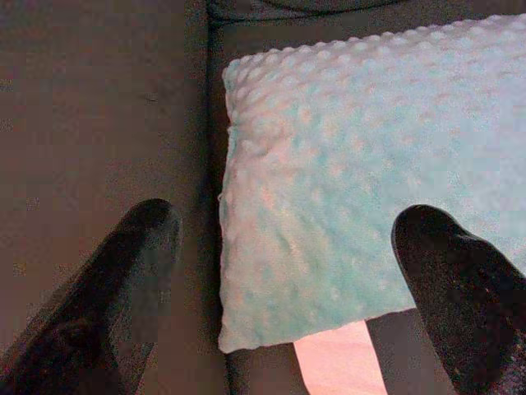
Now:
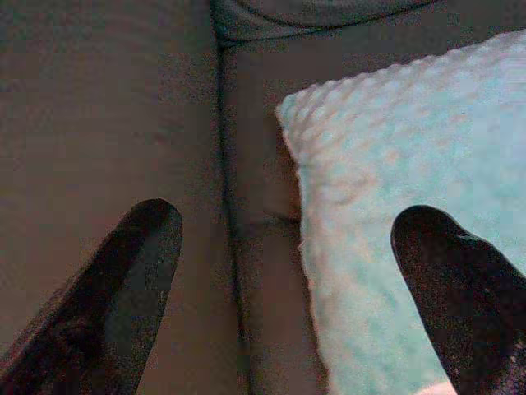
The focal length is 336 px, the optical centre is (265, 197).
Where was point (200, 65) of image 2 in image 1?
[191, 38]
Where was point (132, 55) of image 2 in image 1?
[124, 21]
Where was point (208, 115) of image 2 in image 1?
[197, 88]
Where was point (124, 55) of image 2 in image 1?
[116, 20]
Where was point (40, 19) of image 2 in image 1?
out of view
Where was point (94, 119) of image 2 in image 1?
[85, 79]
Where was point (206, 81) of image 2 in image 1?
[196, 55]
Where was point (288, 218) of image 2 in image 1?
hidden
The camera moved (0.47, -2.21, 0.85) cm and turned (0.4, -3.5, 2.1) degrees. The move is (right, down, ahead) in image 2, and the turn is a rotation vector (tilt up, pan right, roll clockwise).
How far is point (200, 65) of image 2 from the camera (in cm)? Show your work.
Same point in image 1: (191, 38)
Lens distortion: small
With the camera's turn undone = (191, 38) rotated by (-0.4, 3.5, -2.1) degrees = (207, 45)
Disparity in y = 45 - 65 = -20 px
Pixels from centre = 45 - 197 = -152 px
Depth = (focal length * move down - pixels from centre * move ahead) / disparity = (336 * (-2.21) - (-152) * 0.85) / (-20) = (-742.56 - (-129.2)) / (-20) = -613.36 / (-20) = 30.7 cm
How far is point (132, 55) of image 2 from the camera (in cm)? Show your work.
Same point in image 1: (124, 21)
Lens distortion: small
With the camera's turn undone = (124, 21) rotated by (-0.4, 3.5, -2.1) degrees = (142, 33)
Disparity in y = 33 - 55 = -22 px
Pixels from centre = 33 - 197 = -164 px
Depth = (focal length * move down - pixels from centre * move ahead) / disparity = (336 * (-2.21) - (-164) * 0.85) / (-22) = (-742.56 - (-139.4)) / (-22) = -603.16 / (-22) = 27.4 cm
